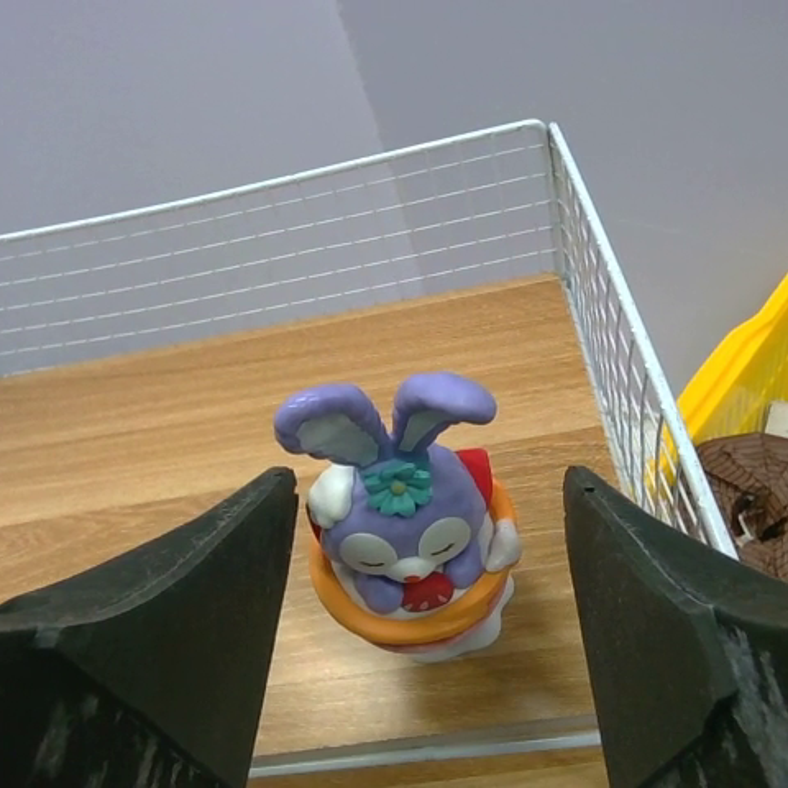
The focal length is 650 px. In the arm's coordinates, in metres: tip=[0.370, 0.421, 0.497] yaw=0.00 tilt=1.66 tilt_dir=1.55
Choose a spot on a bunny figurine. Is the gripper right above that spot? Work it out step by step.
Bunny figurine: at (414, 550)
Where the gripper would land: (471, 607)
Error right in the picture ≈ -0.002 m
Error up in the picture ≈ -0.018 m, ignoring height (the point only appears above the landing spot because of the viewpoint)
Picture right, in the arm's axes = (cos(yaw), sin(yaw)) = (cos(0.00), sin(0.00)) = (1.000, 0.000)
Picture up, in the arm's axes = (-sin(yaw), cos(yaw)) = (0.000, 1.000)
Move = error right * picture right + error up * picture up = -0.002 * (1.000, 0.000) + (-0.018) * (0.000, 1.000) = (-0.002, -0.018) m
Goal = tip + move = (0.370, 0.421) + (-0.002, -0.018) = (0.368, 0.403) m
Distance to move = sqrt((-0.002)^2 + (-0.018)^2) = 0.018 m
Lined up (within 0.02 m)? 0.018 < 0.02, so yes
